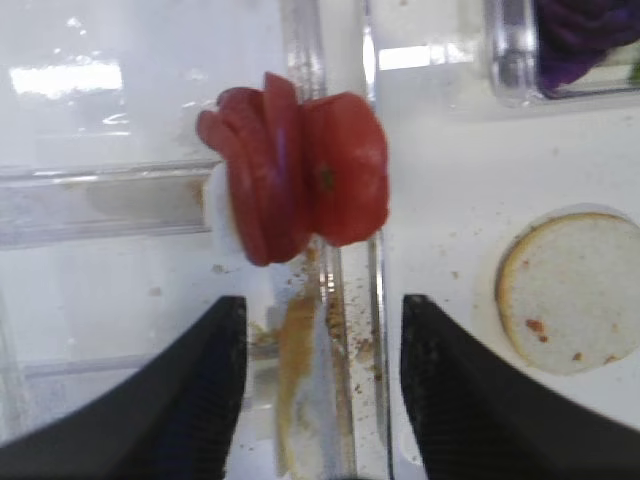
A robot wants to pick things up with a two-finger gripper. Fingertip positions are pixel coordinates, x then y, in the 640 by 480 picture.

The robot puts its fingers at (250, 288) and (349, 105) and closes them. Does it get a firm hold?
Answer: No

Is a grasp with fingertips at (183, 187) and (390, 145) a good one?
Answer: Yes

